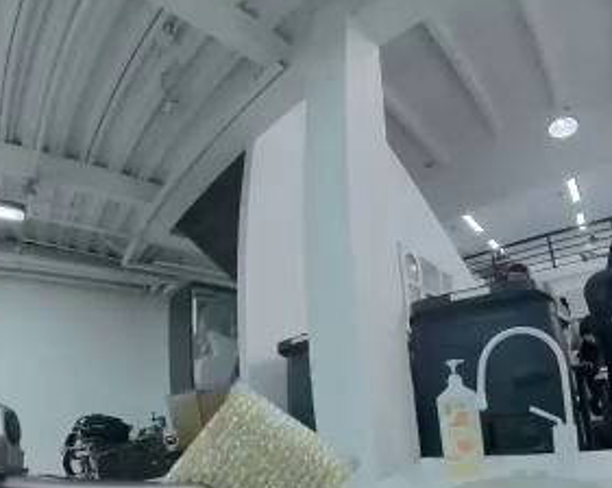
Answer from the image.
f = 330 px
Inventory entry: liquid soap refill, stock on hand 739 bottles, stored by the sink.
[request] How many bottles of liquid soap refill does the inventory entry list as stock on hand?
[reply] The entry lists 739 bottles on hand.
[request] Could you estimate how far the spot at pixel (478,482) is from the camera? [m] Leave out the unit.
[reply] 0.51
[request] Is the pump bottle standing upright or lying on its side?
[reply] Standing upright
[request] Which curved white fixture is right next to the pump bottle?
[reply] A faucet
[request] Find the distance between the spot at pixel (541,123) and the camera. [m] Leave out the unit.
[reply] 4.92
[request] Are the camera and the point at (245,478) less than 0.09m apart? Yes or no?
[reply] no
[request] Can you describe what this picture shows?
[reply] It shows a tilted view of an indoor space with a high beamed ceiling, a pale column, a textured yellowish object in front, and a pump bottle beside a white faucet, with dark bins behind.
